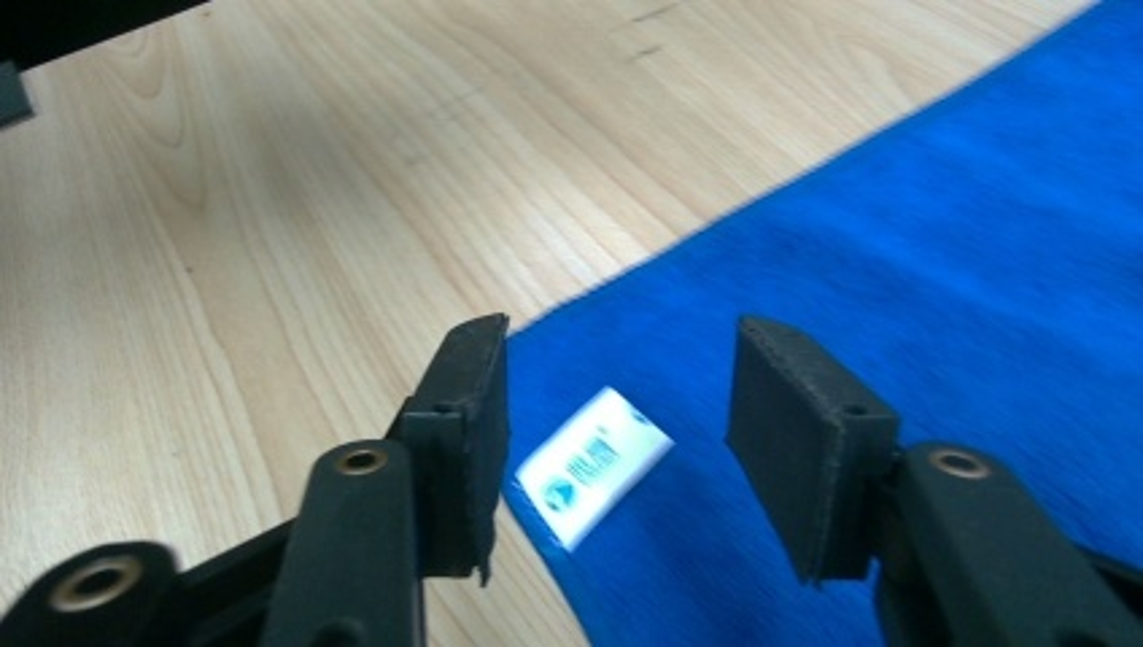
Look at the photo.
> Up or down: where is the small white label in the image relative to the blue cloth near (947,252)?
down
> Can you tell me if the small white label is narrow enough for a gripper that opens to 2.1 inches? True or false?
true
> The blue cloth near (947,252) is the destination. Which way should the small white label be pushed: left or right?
right
